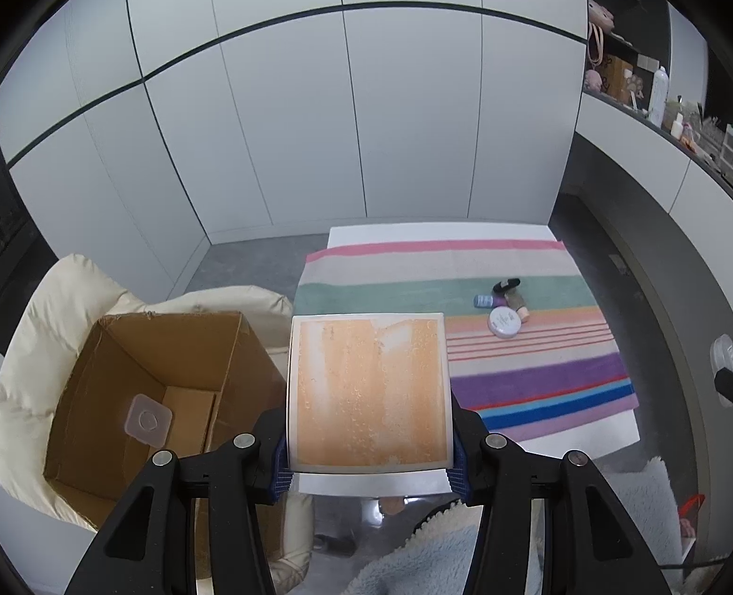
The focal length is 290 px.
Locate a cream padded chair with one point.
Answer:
(45, 319)

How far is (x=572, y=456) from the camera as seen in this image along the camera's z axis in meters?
0.060

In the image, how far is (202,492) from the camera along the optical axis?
0.059 m

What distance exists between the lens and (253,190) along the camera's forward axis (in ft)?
4.043

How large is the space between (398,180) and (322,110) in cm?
43.8

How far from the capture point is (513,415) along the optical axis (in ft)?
1.160

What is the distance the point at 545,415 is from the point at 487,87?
3.533 ft

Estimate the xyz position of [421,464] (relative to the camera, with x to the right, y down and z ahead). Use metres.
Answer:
(0.016, 0.050, 0.075)

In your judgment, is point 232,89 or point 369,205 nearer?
point 232,89

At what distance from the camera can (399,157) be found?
1083 mm

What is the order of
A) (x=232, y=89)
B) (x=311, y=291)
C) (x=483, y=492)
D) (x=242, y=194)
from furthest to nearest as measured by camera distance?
(x=242, y=194), (x=232, y=89), (x=311, y=291), (x=483, y=492)

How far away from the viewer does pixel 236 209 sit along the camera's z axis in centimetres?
131.3

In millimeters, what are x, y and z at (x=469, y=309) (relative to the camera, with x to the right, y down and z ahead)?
(180, 20, 481)

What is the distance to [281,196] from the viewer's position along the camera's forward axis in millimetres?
1258

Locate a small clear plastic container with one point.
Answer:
(149, 417)

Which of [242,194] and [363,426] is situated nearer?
[363,426]

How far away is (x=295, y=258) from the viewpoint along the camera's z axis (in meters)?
1.320

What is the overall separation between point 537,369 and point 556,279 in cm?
22.8

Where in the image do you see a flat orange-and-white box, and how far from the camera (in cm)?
[370, 390], 8.4 cm

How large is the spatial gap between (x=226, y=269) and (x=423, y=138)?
109.1 cm
